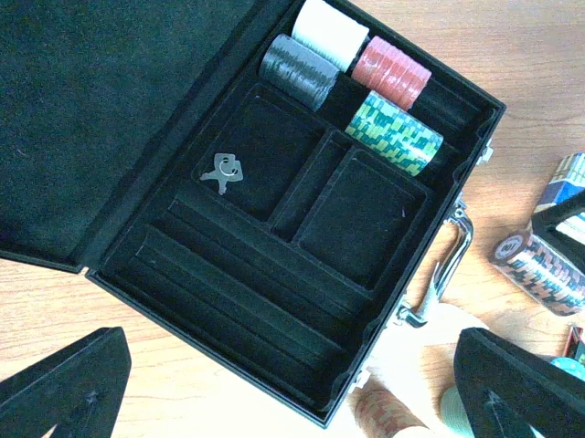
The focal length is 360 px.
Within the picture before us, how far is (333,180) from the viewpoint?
29.0 cm

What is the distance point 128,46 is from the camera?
20.6 cm

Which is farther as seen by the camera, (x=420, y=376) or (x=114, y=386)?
(x=420, y=376)

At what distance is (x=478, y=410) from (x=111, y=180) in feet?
0.780

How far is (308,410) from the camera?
0.250m

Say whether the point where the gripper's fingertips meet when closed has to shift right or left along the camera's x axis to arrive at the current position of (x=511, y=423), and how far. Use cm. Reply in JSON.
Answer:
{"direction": "right", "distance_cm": 4.9}

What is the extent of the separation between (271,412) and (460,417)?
143 mm

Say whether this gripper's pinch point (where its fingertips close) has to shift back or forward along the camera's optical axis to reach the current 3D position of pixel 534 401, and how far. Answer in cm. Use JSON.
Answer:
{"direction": "back", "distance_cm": 2.9}

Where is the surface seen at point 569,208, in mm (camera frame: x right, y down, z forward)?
(171, -8, 215)

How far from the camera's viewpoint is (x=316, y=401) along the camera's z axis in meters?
0.259

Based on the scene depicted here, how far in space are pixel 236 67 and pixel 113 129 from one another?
0.107 metres

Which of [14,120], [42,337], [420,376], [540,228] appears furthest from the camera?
[420,376]

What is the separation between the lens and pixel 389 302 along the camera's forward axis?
267 mm

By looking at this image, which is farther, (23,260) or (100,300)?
(100,300)

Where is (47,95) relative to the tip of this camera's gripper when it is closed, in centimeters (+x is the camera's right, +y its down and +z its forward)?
(-12.3, -9.8, 8.4)

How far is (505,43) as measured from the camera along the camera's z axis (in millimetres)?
347

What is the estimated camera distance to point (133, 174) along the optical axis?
25.2 centimetres

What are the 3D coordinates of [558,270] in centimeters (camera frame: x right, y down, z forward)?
(21.0, 3.9, 27.6)

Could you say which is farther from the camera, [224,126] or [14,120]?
[224,126]

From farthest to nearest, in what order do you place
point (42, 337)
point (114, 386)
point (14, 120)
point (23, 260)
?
point (42, 337), point (23, 260), point (14, 120), point (114, 386)

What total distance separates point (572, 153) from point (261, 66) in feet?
0.997

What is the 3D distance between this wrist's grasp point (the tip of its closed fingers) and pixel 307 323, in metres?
0.184

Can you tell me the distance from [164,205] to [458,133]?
0.249 m

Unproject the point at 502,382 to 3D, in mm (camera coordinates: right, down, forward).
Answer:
(45, 34, 75)

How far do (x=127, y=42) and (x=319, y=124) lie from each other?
0.488ft

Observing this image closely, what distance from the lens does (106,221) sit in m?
0.244

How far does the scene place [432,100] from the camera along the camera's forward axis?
0.986 ft
